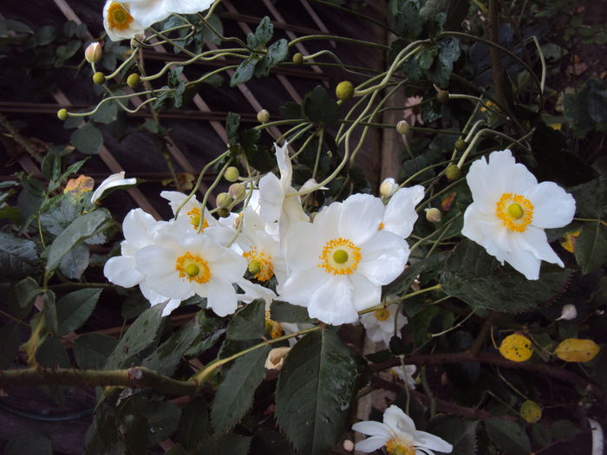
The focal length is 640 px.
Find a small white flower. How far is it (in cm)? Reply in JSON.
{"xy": [515, 212], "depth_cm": 33.7}
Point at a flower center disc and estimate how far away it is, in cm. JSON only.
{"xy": [340, 256], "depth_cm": 34.6}
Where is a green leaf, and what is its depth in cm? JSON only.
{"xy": [498, 282], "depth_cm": 34.8}
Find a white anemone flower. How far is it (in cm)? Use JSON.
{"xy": [342, 260], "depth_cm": 34.7}
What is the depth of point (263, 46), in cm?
43.0
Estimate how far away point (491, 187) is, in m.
0.338
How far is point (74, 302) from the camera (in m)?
0.430
